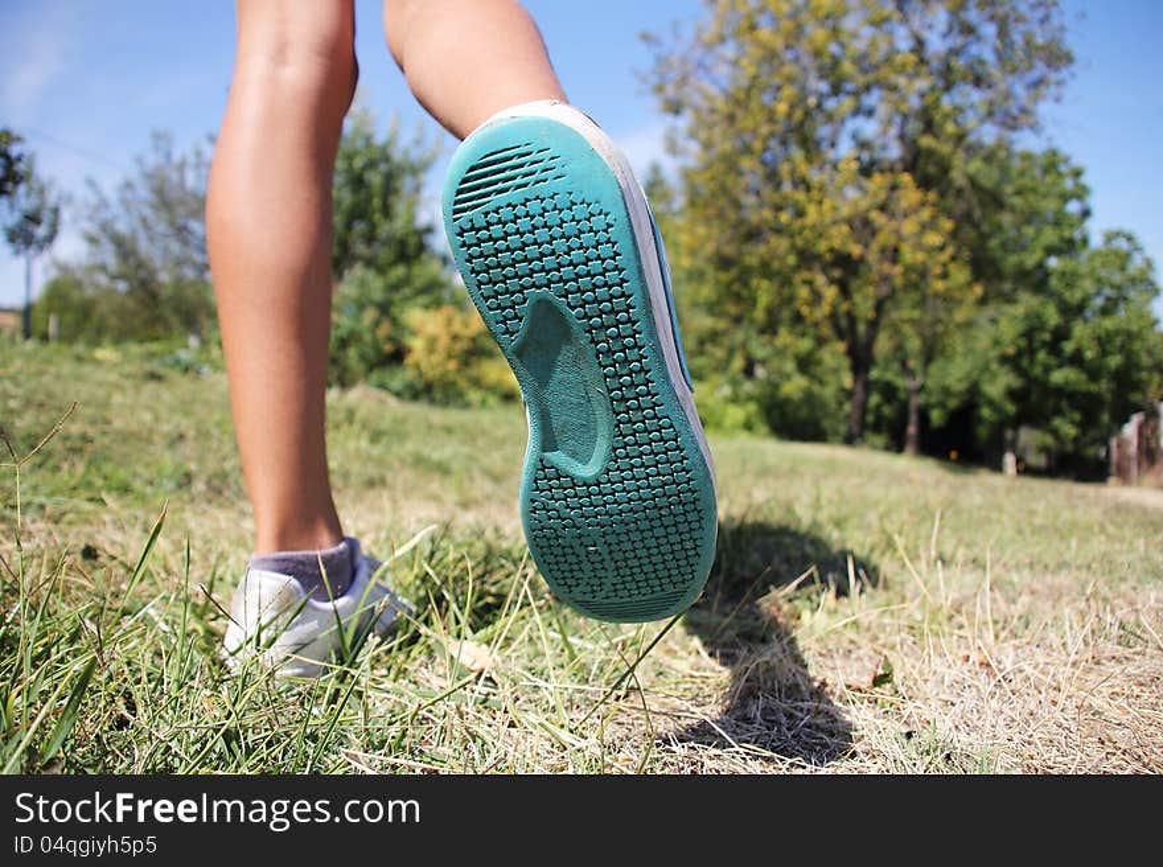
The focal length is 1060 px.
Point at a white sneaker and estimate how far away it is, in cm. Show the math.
Pixel: (305, 619)
Endpoints: (224, 640), (402, 599)
Span in pixels = √((402 - 224)² + (640 - 599)²) = 183 px
Physical span ≈ 15.0 cm
Distance from the camera = focal length × physical span / span in pixels = 1060 × 15.0 / 183 = 86.9 cm
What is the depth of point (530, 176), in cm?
76.0
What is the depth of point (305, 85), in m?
0.918
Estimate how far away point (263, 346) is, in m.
0.883
